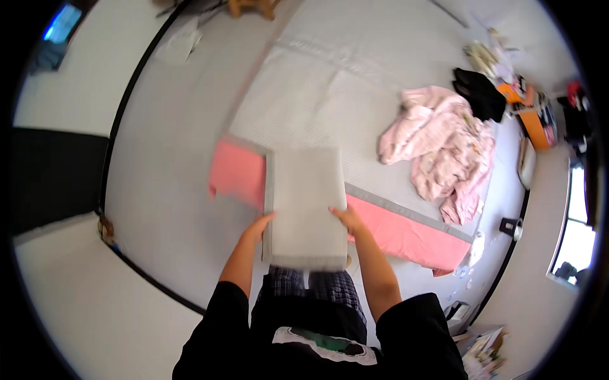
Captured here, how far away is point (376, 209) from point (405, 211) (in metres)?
0.143

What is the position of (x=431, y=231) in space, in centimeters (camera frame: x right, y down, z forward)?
(62.8, 24.1, 78.7)

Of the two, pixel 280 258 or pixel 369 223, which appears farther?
pixel 369 223

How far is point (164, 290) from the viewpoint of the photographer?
1.076 metres

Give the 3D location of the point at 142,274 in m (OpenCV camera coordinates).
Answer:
(-1.391, 0.790, 1.092)

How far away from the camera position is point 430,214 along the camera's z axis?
2.523 ft

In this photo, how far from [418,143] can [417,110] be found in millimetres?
143

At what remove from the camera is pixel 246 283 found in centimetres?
41.5

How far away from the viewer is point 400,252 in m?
0.805

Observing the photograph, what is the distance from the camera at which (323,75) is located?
71.2 centimetres

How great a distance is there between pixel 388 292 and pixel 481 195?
973 mm

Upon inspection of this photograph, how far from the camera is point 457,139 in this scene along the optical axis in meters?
0.700

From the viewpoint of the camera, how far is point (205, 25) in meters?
1.050

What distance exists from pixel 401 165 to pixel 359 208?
0.874ft

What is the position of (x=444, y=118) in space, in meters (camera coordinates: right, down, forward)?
(0.664, -0.308, 0.702)

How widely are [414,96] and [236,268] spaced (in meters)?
0.919

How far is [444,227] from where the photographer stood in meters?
0.799

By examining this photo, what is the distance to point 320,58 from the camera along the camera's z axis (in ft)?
2.310

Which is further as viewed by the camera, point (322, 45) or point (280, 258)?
point (322, 45)

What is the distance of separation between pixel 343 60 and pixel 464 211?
96.1 centimetres
